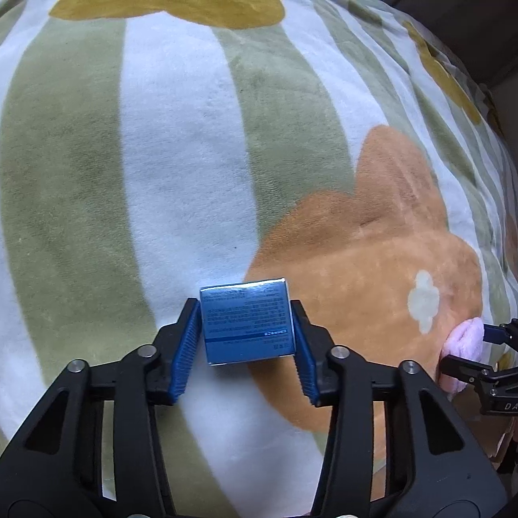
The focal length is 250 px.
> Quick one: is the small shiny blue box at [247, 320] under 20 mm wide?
Nope
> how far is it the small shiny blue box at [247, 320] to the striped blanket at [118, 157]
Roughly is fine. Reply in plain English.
The distance is about 101 mm.
